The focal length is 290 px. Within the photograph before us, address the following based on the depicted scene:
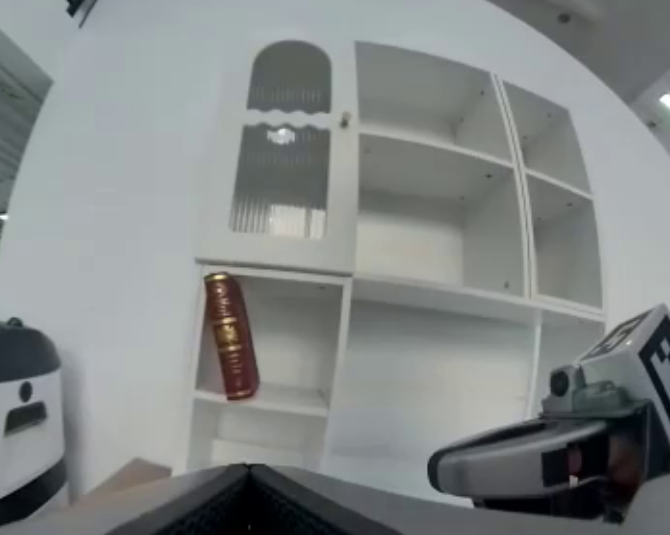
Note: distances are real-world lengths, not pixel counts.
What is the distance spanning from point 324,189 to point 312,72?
0.323 meters

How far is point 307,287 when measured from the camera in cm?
60.9

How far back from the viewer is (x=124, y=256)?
797 mm

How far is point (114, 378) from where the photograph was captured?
69.7cm

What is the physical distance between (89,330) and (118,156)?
2.190 feet

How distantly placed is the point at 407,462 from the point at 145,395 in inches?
32.32

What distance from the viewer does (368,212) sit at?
868 millimetres

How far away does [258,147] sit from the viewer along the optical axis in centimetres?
58.7

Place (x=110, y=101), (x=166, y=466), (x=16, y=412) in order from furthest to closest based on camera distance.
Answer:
(x=110, y=101)
(x=166, y=466)
(x=16, y=412)

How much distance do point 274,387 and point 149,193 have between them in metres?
0.769

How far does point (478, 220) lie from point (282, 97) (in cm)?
59.8

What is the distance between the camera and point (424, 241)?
34.58 inches

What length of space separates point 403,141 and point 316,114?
0.196 meters

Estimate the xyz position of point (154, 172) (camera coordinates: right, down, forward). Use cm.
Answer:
(-59.9, -36.0, 88.0)

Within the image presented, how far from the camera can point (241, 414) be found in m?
0.707

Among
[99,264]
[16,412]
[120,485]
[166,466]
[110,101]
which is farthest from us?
[110,101]

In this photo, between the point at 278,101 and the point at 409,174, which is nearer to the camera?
the point at 278,101

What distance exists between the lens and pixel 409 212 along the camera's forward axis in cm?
89.1

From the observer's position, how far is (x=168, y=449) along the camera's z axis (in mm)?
665

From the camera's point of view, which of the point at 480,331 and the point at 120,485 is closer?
the point at 120,485

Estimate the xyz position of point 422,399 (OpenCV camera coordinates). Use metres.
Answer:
(0.265, 0.364, 0.797)

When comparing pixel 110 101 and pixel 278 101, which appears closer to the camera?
pixel 278 101

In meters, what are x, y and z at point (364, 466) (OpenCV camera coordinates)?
(0.114, 0.553, 0.726)
